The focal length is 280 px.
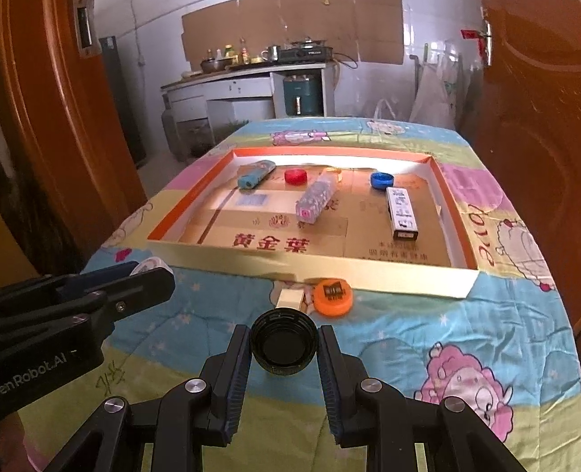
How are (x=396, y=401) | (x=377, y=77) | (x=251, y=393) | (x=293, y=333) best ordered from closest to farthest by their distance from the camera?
(x=396, y=401) → (x=293, y=333) → (x=251, y=393) → (x=377, y=77)

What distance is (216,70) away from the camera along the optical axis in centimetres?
162.5

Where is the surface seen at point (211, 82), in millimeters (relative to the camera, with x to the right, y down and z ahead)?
(-524, -1057, 1621)

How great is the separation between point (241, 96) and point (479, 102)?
146.9 cm

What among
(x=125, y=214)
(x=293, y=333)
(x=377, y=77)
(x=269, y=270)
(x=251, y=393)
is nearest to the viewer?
(x=293, y=333)

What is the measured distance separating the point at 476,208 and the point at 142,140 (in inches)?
123.45

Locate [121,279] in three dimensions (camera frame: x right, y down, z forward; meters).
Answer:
(-0.083, 0.020, 0.116)

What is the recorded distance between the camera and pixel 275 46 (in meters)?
1.764

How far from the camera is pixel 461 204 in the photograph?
0.303 meters

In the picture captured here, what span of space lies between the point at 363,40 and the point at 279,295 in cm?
213.4

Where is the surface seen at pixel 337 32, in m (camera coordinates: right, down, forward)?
(0.354, -1.530, 1.633)

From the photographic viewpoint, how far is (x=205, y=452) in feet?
0.404

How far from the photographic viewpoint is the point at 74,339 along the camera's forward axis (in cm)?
6.6

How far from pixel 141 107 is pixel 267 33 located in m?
1.520

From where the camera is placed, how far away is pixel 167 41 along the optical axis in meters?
1.912

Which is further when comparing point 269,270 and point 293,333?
point 269,270

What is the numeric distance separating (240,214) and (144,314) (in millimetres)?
151

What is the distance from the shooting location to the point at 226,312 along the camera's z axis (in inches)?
8.28

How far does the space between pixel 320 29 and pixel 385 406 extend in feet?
7.446

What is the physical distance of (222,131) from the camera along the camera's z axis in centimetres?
197.3

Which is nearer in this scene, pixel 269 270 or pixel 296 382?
pixel 296 382

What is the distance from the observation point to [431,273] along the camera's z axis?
0.609 feet

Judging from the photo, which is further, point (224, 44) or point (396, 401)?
point (224, 44)
